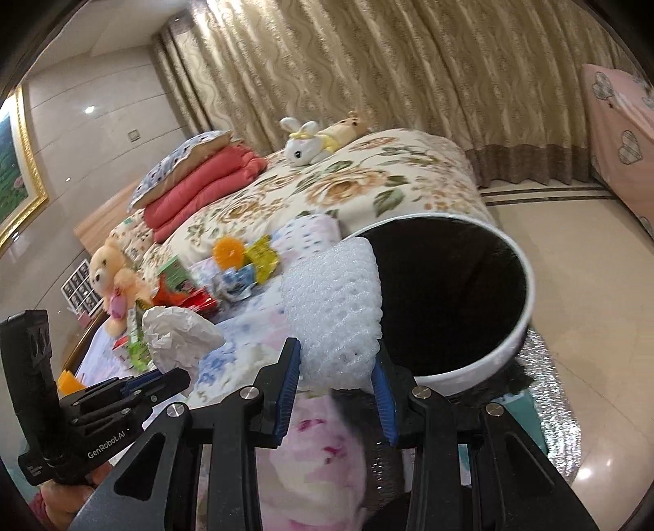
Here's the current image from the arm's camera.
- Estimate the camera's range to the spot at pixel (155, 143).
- 133.6 cm.
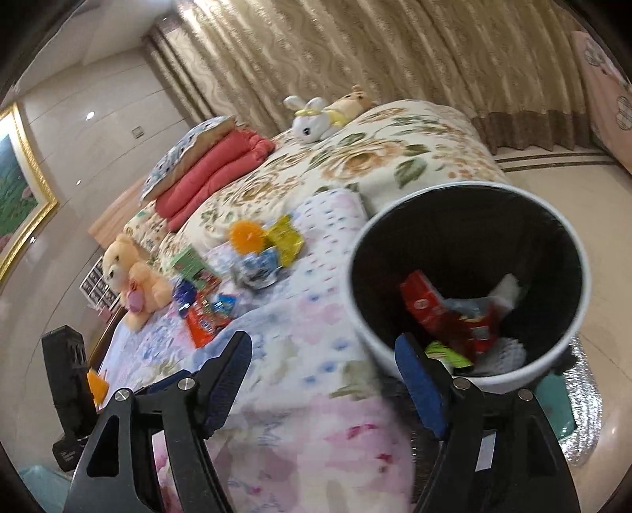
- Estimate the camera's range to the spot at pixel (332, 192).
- 42.5 cm.
